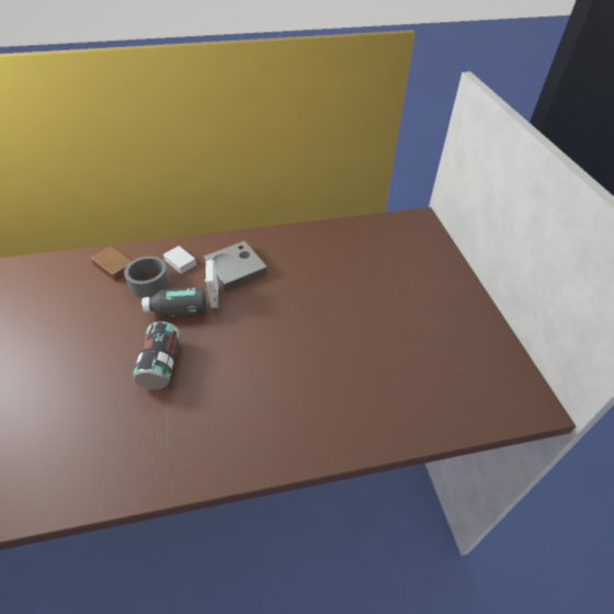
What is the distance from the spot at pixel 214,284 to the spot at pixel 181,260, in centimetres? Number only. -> 16.6
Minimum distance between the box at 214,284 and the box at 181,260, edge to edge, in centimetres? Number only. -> 8.9
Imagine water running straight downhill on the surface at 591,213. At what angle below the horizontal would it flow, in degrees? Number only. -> 90
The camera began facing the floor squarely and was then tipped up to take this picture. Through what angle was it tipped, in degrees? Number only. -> 42
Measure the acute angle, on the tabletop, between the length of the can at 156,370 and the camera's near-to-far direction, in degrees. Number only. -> 0
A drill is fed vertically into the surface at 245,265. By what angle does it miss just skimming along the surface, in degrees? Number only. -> 90
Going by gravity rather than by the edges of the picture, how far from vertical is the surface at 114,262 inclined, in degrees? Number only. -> 90
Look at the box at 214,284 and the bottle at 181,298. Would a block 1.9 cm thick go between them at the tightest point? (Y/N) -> N.
